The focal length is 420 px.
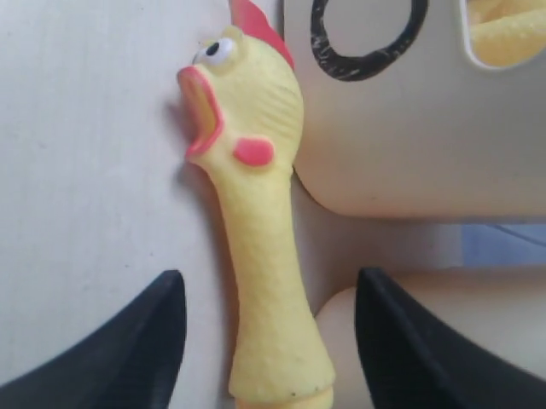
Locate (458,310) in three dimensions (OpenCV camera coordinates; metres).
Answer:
(0.075, 0.050, 0.171)

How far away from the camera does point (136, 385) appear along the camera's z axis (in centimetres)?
7.9

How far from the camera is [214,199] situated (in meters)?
0.177

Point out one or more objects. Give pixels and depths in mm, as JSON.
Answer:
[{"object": "shorter chicken", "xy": [243, 128], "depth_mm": 163}]

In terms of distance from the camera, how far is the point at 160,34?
16.8cm

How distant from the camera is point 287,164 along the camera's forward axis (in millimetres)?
173

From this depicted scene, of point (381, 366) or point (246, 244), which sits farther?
point (246, 244)

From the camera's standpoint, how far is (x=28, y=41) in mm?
131

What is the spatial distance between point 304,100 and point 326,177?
1.51 inches

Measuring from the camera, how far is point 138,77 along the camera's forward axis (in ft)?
0.519

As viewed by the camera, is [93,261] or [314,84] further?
[314,84]

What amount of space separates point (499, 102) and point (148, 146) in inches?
4.89

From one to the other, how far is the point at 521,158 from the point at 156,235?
0.131 m

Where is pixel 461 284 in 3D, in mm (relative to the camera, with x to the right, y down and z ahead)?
(88, 45, 196)

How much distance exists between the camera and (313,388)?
0.150 meters

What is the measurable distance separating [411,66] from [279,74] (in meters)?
0.052

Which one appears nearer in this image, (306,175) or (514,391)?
(514,391)

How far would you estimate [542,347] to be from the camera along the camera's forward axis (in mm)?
139
